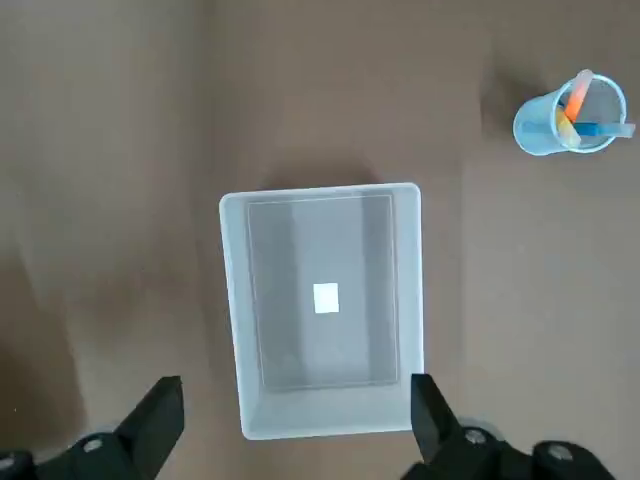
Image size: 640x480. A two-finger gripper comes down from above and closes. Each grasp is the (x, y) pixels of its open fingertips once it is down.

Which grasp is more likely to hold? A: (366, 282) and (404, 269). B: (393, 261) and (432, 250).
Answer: B

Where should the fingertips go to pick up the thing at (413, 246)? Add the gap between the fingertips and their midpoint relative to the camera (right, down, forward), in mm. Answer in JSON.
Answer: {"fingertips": [[391, 274], [434, 248]], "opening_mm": 64, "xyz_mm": [118, 25, 500]}

